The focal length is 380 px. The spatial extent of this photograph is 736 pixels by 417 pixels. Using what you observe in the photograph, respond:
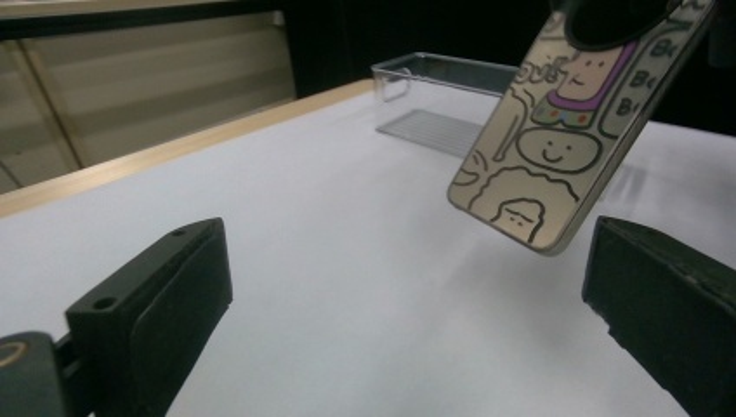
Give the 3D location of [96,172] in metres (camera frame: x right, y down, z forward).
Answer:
(-0.300, -0.040, 0.411)

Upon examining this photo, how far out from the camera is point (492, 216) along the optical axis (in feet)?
0.656

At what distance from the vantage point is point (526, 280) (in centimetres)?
24.4

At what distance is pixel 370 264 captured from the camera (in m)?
0.257

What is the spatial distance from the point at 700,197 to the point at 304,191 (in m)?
0.349

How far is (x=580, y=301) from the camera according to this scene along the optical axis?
22.9cm

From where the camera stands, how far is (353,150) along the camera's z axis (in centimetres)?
40.8

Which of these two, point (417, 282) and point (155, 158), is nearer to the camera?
point (417, 282)

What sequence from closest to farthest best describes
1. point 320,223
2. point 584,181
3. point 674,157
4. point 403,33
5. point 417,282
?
point 584,181 → point 417,282 → point 320,223 → point 674,157 → point 403,33

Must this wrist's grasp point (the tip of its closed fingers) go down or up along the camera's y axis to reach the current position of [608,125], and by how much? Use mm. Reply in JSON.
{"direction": "up", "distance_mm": 46}

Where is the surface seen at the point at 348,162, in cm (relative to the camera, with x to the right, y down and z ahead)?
(-2.1, -4.7, 38.5)

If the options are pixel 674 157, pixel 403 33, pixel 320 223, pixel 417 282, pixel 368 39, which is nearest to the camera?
pixel 417 282

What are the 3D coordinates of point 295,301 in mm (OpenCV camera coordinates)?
(-44, 56, 230)

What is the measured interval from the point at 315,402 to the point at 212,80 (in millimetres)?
1625

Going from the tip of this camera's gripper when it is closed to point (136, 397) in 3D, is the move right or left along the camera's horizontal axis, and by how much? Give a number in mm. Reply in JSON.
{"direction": "left", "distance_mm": 46}

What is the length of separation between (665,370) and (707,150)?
0.473 m

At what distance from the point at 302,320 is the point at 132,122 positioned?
4.809 feet

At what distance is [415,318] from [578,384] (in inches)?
3.41

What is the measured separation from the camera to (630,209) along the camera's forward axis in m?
0.313

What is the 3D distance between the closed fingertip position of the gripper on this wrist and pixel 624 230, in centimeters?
5.7

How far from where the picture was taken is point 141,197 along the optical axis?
1.078 ft

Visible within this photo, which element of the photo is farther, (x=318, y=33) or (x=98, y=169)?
(x=318, y=33)

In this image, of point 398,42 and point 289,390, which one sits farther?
point 398,42

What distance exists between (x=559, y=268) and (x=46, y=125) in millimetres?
1495

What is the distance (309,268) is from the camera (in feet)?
0.836

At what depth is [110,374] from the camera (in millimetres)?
57

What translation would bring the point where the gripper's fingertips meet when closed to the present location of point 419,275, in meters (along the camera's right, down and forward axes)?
(0.024, 0.036, 0.135)
